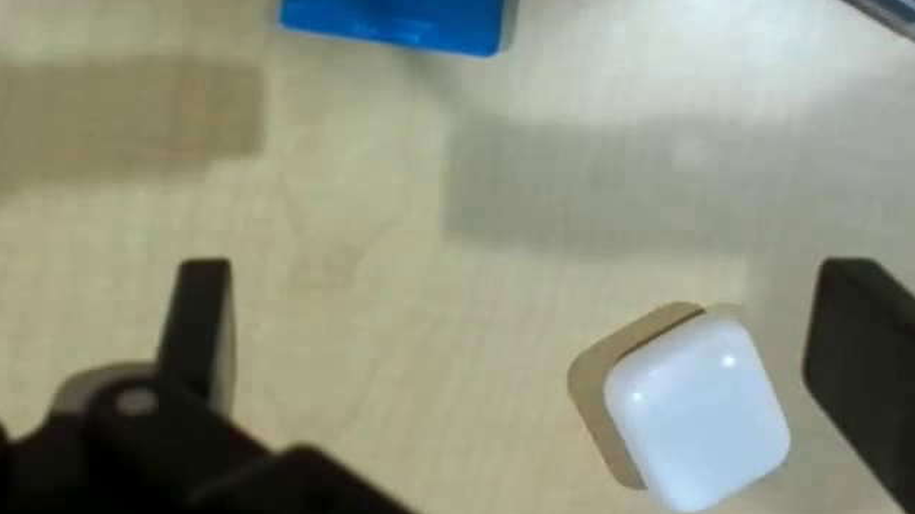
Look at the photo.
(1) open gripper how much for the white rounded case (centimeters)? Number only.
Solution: 4.3
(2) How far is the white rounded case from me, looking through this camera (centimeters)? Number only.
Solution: 29.5
